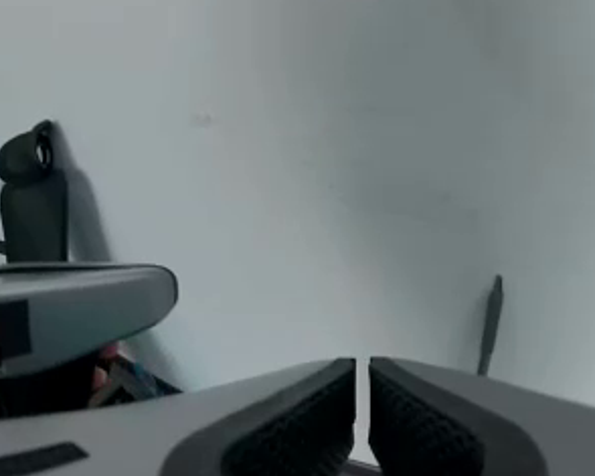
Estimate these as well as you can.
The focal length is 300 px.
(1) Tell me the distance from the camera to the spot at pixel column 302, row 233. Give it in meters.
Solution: 0.483 meters
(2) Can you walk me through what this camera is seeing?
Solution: The view is mostly a plain, pale grey-white surface with soft shadows on it. Two gripper fingers with dark, textured pads reach in from the bottom edge, and a thin dark stick-like object is on the right. On the left are a rounded grey shape, a dark object with a ring-like top, and a small jumble of darker things.
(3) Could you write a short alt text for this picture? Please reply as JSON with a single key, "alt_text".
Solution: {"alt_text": "Gripper fingers with dark textured pads in front of a pale, mostly bare surface, with a thin dark stick-like object on the right and dark objects on the left."}
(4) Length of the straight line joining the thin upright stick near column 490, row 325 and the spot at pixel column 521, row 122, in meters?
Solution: 0.286 meters
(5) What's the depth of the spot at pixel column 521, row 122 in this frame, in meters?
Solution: 0.264 meters
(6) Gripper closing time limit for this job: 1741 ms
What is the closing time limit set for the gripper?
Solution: The gripper's closing time limit is 1741 ms.
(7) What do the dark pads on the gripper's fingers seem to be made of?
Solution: They look like black textured rubber or a similar soft plastic.
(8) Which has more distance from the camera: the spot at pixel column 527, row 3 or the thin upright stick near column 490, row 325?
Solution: the thin upright stick near column 490, row 325
